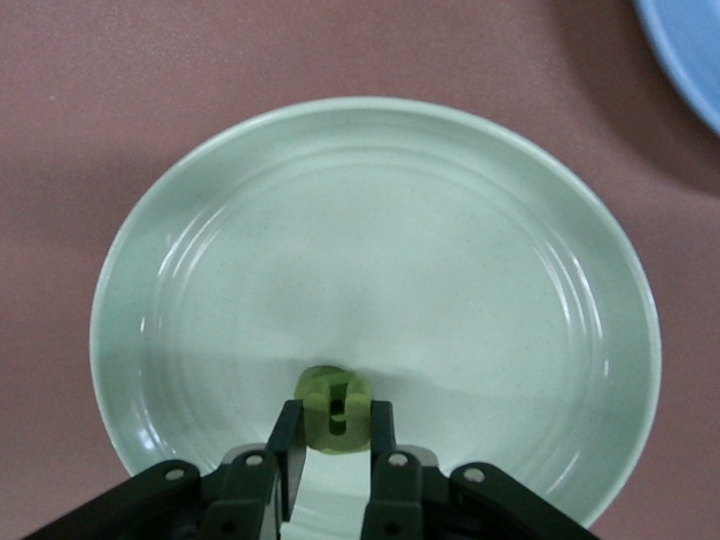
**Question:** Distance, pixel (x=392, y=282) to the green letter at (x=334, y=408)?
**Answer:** 5.2 centimetres

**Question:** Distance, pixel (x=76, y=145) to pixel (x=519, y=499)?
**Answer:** 18.4 centimetres

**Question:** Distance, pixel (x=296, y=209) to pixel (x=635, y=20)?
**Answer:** 12.6 centimetres

